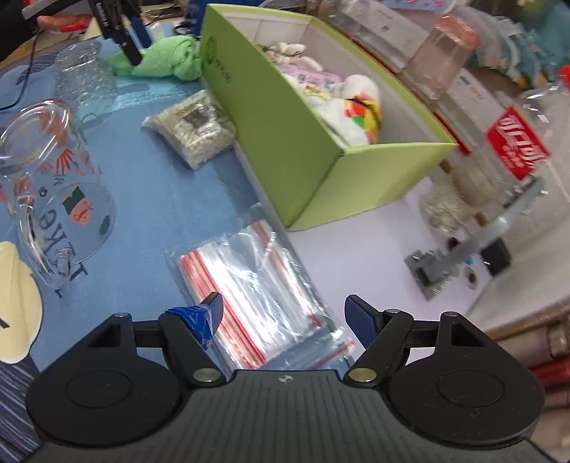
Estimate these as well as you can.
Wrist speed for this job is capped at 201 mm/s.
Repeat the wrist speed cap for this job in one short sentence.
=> The wrist speed is capped at 201 mm/s.
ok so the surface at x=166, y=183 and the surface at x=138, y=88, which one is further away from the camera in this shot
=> the surface at x=138, y=88
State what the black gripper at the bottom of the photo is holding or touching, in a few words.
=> Nothing clearly held
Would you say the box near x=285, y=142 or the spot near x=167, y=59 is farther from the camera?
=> the spot near x=167, y=59
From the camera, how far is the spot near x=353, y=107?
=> ~18.4 cm
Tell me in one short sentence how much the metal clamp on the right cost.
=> The photo can't show what the metal clamp cost.
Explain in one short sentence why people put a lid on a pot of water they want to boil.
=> A lid traps heat, so the water boils sooner.
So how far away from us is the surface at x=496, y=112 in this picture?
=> ~24.9 cm
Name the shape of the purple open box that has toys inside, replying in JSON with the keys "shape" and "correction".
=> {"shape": "rectangular", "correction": "The open box is green, not purple."}
